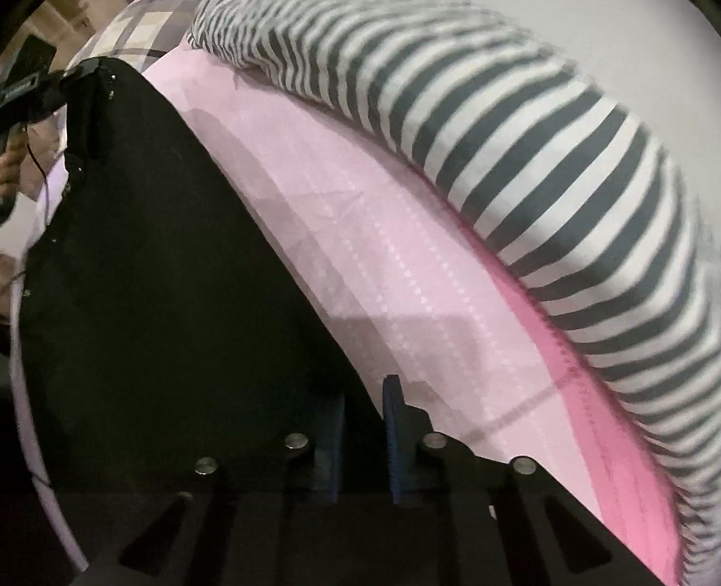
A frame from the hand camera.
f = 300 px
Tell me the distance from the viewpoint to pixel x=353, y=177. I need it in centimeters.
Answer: around 17.3 centimetres
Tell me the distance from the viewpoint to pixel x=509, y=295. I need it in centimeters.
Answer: around 13.9 centimetres
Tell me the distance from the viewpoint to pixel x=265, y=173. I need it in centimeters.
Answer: around 18.4 centimetres
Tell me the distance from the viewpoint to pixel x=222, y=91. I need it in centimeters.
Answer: around 22.9 centimetres
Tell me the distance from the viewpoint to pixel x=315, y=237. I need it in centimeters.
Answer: around 16.3 centimetres
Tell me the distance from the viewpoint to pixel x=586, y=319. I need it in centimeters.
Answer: around 9.7 centimetres
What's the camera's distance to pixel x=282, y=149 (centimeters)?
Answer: around 18.9 centimetres
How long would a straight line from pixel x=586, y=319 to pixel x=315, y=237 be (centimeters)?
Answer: around 14.3 centimetres
